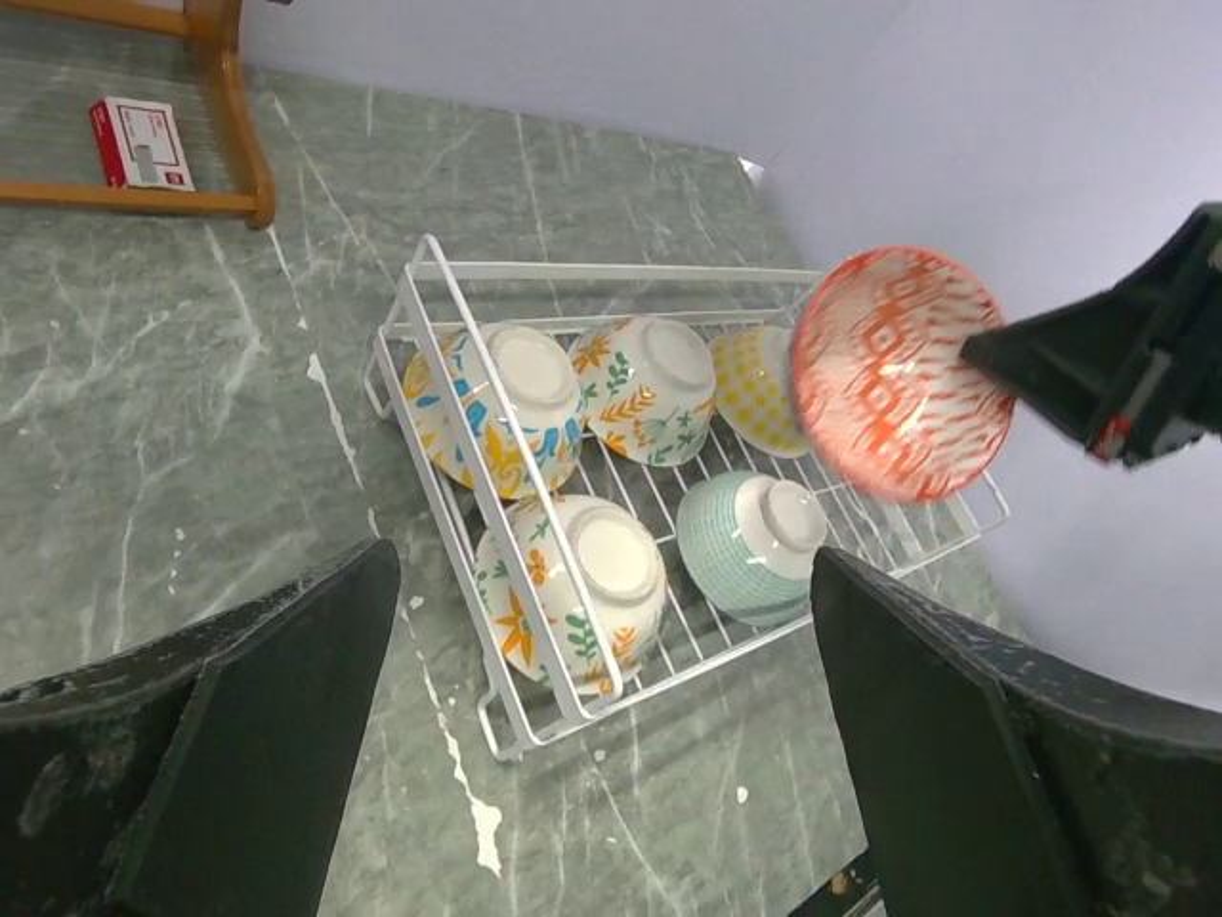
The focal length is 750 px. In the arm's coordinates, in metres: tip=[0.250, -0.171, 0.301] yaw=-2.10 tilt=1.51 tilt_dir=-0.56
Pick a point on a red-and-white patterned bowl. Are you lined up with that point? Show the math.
Red-and-white patterned bowl: at (896, 373)
Spot straight below the gripper: (307, 809)
Offset right in the picture ≈ 0.176 m
Offset up in the picture ≈ 0.169 m
Picture right, in the arm's axes = (cos(yaw), sin(yaw)) = (cos(-2.10), sin(-2.10)) = (-0.505, -0.863)
Picture up, in the arm's axes = (-sin(yaw), cos(yaw)) = (0.863, -0.505)
Move = offset right × picture right + offset up × picture up = 0.176 × (-0.505, -0.863) + 0.169 × (0.863, -0.505) = (0.057, -0.237) m
Goal = tip + move = (0.250, -0.171) + (0.057, -0.237) = (0.307, -0.408) m
Length of the move = √(0.057² + (-0.237)²) = 0.244 m
Lined up (within 0.02 m)? 0.244 ≥ 0.02, so no
